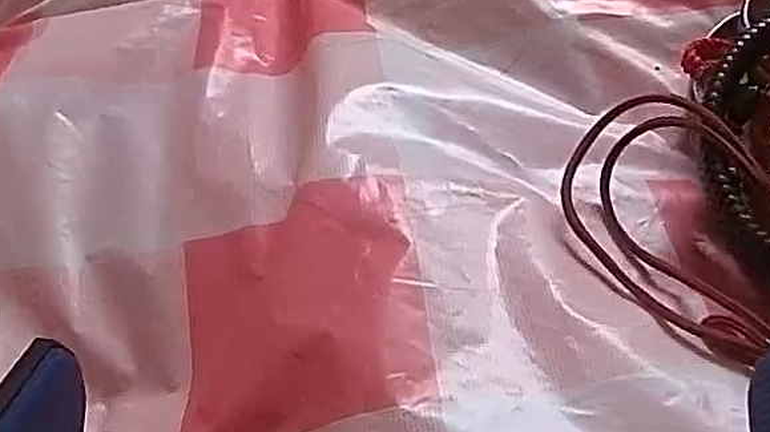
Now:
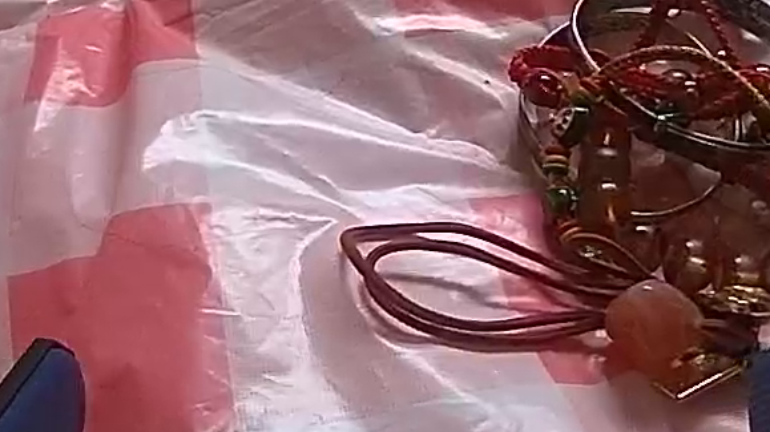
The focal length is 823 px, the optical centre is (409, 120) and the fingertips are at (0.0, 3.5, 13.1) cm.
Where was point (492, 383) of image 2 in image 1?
[680, 360]
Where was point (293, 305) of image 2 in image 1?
[489, 278]
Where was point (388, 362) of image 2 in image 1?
[583, 336]
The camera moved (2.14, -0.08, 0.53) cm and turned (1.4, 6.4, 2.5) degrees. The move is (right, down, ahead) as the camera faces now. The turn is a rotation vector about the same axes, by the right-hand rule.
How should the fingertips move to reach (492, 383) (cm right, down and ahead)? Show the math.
In image 1: (680, 360)
Lens distortion: too large to triangulate
Depth ≈ 14.2 cm
Right of the camera ≈ 1.5 cm
Down from the camera ≈ 4.7 cm
From the fingertips = (right, down, depth) − fingertips = (1.5, 4.7, 14.2) − (0.0, 3.5, 13.1) = (1.5, 1.2, 1.1) cm
If I closed now, would that point be between the fingertips? maybe
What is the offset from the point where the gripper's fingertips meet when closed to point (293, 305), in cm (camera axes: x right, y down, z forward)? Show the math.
In image 1: (489, 278)
Lens distortion: small
Corrected for the turn = (489, 278) rotated by (-1.4, -6.4, -2.5) degrees = (404, 296)
Parallax in x = 404 − 293 = 111 px
Pixels from centre = 404 − 409 = -5 px
Depth = (focal length × move right − pixels from centre × move ahead) ÷ parallax = (823 × 2.14 − (-5) × 0.53) ÷ 111 = (1761.22 − (-2.65)) ÷ 111 = 1763.87 ÷ 111 = 15.9 cm
Right of the camera = (x − centre x) × depth ÷ focal length = (293 − 409) × 15.9 ÷ 823 = -2.2 cm
Down from the camera = (y − centre y) × depth ÷ focal length = (305 − 120) × 15.9 ÷ 823 = 3.6 cm
From the fingertips = (right, down, depth) − fingertips = (-2.2, 3.6, 15.9) − (0.0, 3.5, 13.1) = (-2.2, 0.1, 2.8) cm
If I closed now, would that point be between the fingertips? no
